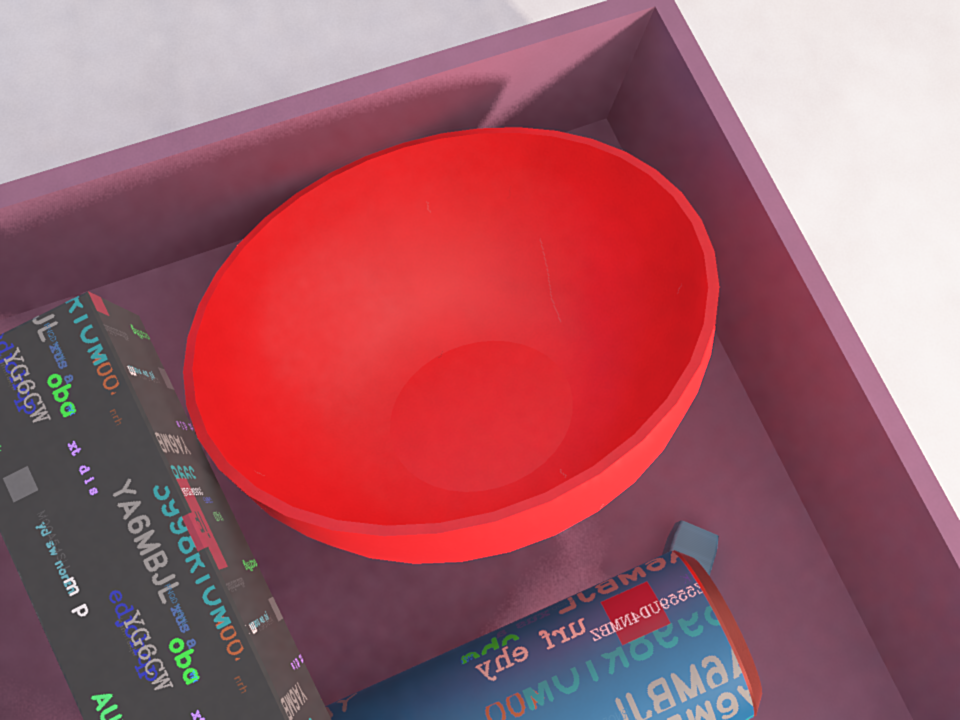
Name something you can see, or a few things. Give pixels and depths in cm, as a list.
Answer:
- bowl (455,343): 35.3 cm

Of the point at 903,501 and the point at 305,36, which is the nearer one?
the point at 903,501

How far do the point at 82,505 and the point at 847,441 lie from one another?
232 millimetres

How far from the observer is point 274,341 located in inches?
13.07

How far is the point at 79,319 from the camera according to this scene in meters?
0.238

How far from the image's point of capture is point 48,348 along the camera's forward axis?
0.779ft

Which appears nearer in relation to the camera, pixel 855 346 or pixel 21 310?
pixel 855 346

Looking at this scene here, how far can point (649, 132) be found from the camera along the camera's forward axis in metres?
0.364

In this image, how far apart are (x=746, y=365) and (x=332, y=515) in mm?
167

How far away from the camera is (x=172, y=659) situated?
22.8 cm

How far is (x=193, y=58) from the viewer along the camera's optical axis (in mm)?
387

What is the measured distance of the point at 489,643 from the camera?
0.282 m

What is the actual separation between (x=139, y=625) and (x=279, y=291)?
13.9 cm

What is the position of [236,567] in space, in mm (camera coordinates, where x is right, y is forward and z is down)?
(-63, 246, 54)

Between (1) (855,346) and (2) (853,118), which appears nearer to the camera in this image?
(1) (855,346)

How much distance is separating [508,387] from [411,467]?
45 mm

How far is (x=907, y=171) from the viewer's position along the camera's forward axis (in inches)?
16.03

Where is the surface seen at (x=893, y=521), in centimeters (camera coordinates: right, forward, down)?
(13.2, 30.3, 5.2)
